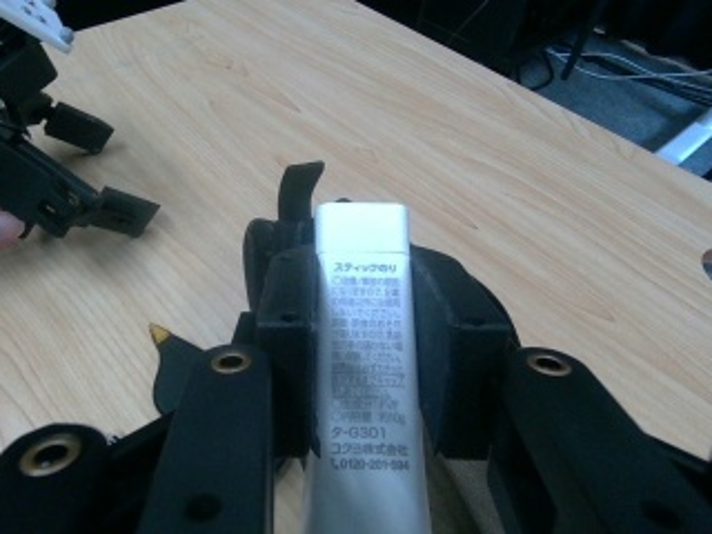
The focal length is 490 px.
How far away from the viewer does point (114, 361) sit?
I'd say 24.1 cm.

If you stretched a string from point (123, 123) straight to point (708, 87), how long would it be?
~202.8 cm

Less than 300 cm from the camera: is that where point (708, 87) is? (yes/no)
yes

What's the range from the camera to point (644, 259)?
That's 34.0 cm.

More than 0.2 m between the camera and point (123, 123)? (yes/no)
yes

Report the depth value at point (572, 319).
Its depth is about 29.9 cm.

